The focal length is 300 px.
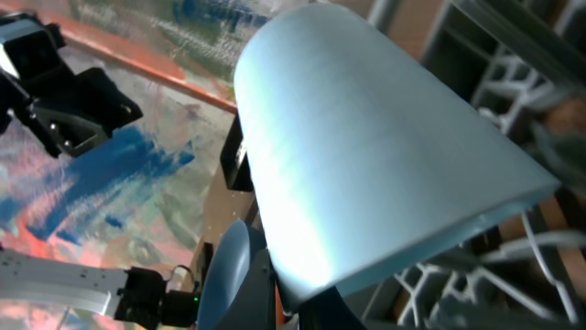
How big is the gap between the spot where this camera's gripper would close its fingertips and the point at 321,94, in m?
0.058

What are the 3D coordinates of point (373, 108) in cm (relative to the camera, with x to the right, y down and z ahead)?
(2.4, -1.6, 8.8)

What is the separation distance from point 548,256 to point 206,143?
39.57 inches

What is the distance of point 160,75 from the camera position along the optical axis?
93.4 centimetres

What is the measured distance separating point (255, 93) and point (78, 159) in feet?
3.513

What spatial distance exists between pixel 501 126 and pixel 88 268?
23.88 inches

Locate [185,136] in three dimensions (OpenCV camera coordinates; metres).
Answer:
(-0.358, -0.093, 1.014)

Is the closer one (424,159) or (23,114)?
(424,159)

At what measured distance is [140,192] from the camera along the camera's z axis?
3.398 ft

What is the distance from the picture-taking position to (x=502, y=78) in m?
0.178

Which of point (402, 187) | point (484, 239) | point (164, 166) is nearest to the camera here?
point (402, 187)

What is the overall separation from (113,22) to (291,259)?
102.8 centimetres

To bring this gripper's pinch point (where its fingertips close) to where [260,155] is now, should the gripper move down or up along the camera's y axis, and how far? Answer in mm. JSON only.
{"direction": "up", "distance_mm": 38}

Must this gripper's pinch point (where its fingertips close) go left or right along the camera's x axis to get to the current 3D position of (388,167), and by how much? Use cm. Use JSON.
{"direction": "right", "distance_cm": 2.6}

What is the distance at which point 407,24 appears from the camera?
0.300m

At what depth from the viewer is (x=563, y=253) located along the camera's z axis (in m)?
0.129

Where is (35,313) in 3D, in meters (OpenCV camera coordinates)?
(-0.930, 0.545, 1.075)

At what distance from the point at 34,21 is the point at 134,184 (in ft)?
2.700

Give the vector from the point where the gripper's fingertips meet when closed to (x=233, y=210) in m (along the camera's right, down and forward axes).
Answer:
(-0.126, 0.071, 0.574)

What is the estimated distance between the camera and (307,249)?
3.00 inches

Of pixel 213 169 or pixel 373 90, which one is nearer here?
pixel 373 90

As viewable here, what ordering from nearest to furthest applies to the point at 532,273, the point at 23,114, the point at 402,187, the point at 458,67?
the point at 402,187 → the point at 532,273 → the point at 458,67 → the point at 23,114

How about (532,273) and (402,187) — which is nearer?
(402,187)

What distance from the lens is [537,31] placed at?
12.1 cm

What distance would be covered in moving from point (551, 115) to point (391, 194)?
0.141 m

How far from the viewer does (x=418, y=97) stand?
90 mm

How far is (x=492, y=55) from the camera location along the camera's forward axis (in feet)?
0.593
